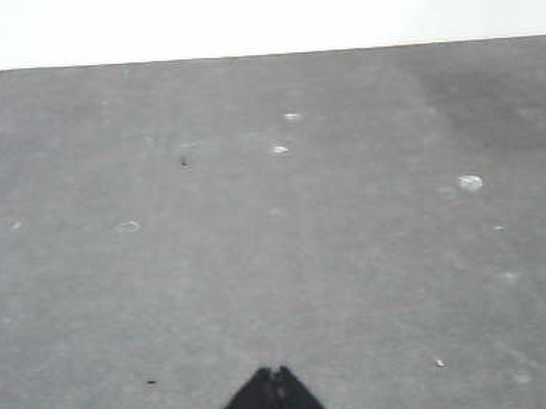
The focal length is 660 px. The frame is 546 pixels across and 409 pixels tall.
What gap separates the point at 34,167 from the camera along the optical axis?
1.676ft

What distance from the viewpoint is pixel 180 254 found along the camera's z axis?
0.393 m

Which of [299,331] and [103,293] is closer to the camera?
[299,331]

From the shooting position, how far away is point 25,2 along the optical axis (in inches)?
27.92

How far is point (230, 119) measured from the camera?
58.1 centimetres

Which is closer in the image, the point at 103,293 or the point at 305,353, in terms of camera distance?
the point at 305,353

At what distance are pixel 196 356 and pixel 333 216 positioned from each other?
14.9 centimetres

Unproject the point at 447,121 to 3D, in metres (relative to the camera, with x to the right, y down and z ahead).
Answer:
(0.145, -0.069, 0.554)

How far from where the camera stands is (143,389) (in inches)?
11.63

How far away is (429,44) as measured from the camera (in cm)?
74.2

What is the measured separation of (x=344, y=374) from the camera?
297 millimetres

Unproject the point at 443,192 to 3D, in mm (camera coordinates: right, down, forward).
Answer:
(115, -8, 446)

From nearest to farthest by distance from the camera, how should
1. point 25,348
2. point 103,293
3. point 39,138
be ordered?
point 25,348
point 103,293
point 39,138

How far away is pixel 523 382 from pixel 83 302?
0.225 m

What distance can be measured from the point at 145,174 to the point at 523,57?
42.0cm

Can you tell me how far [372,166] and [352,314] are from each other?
0.576ft

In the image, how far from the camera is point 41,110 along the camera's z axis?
61.9 cm

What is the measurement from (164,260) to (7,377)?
11.3 cm

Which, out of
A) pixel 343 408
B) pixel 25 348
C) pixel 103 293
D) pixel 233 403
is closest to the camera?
pixel 233 403

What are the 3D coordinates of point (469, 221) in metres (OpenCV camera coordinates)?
(0.122, 0.011, 0.410)

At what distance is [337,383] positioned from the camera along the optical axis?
0.293 m

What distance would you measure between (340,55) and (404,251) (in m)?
0.389
